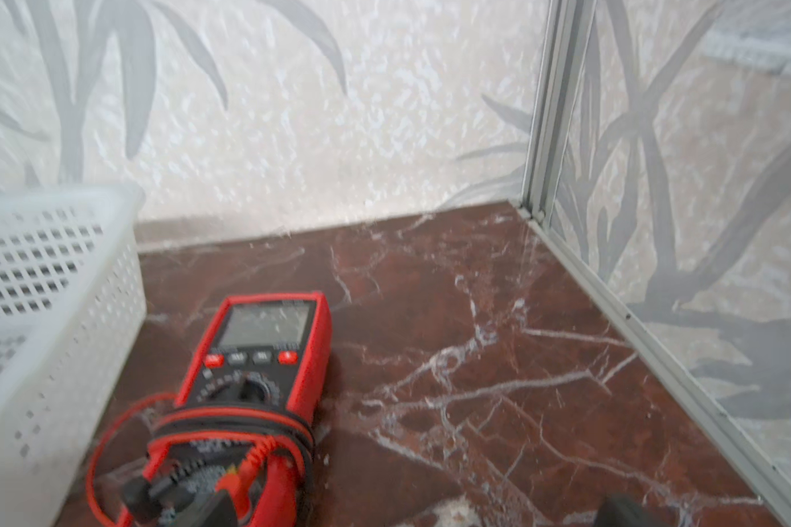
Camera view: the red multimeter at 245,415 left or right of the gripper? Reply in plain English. Left!
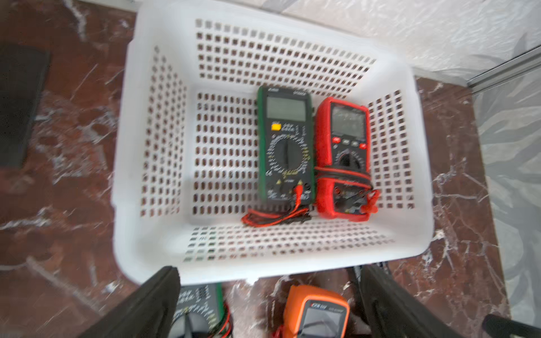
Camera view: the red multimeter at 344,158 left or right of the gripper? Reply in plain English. Right!
